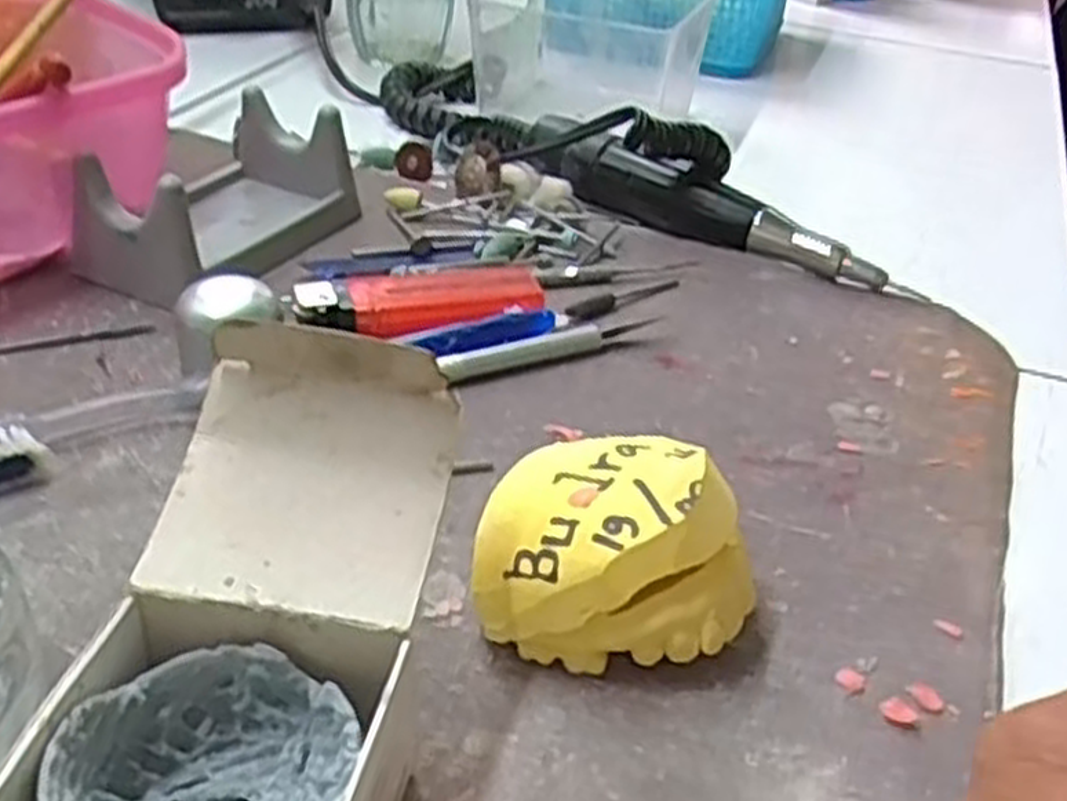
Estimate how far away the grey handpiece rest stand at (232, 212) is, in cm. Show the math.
Endpoints: (68, 256), (347, 144)
Physical size ≈ 10.6 cm
Size in the image = √((347 - 68)² + (256 - 144)²) = 301 px
Focal length ≈ 1090 px
Distance from the camera = focal length × physical size / size in the image = 1090 × 10.6 / 301 = 38.4 cm
